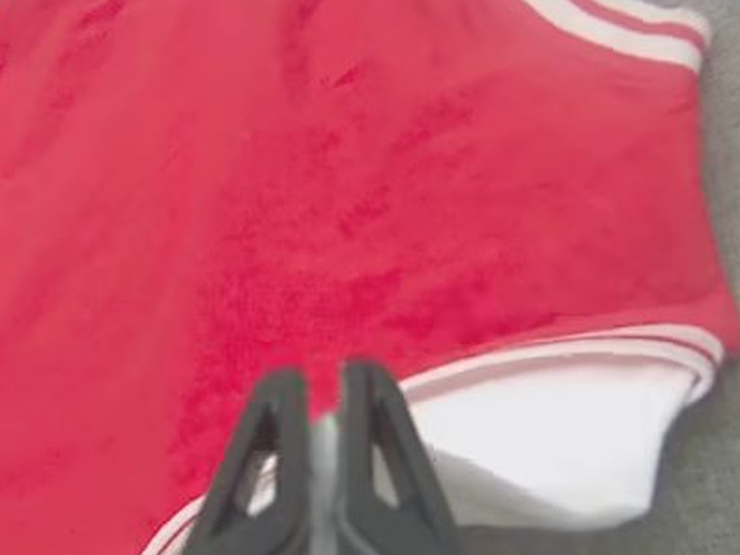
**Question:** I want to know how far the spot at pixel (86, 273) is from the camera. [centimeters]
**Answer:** 27.9 cm

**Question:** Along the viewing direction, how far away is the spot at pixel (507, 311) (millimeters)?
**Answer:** 180 mm

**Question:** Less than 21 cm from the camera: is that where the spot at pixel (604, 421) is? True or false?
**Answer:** True

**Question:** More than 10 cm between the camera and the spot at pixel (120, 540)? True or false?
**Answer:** True

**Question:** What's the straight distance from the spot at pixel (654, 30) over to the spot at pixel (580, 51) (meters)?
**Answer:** 0.015 m

